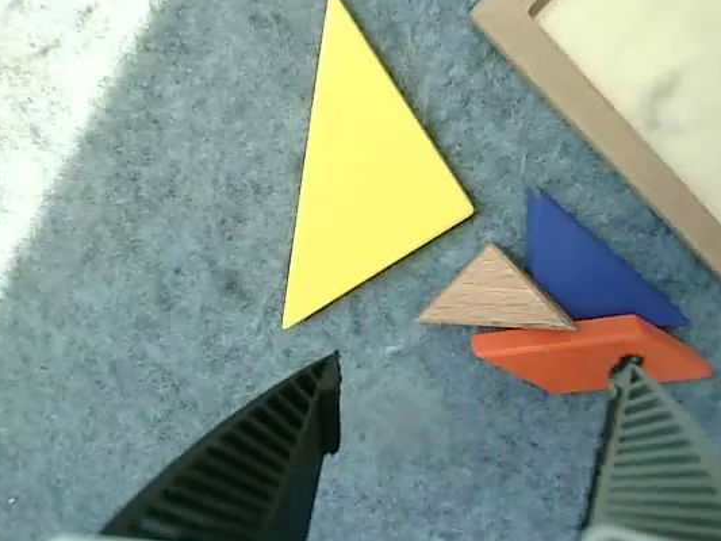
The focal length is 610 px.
Question: how far away is the small wood-coloured triangle near (x=495, y=294) from the camera in this shot
(Unit: cm)
Answer: about 17 centimetres

Question: how far away is the yellow triangle near (x=364, y=176) from the camera in this shot
(Unit: cm)
Answer: about 16 centimetres

Question: how far away is the spot at (x=65, y=115) from the camera in this shot
(Unit: cm)
Answer: about 17 centimetres

Question: how far away is the spot at (x=311, y=267) from the camera in this shot
(Unit: cm)
Answer: about 18 centimetres

Question: how far away is the spot at (x=357, y=300) from the camera in this shot
(Unit: cm)
Answer: about 19 centimetres

Question: how far away is the spot at (x=424, y=6) from the camera in this shot
(Unit: cm)
Answer: about 15 centimetres

Question: Which is nearest the camera out of the spot at (x=471, y=12) and the spot at (x=543, y=444)?
Answer: the spot at (x=471, y=12)

Question: Depth to the spot at (x=296, y=80), please. (Unit: cm)
Answer: about 16 centimetres

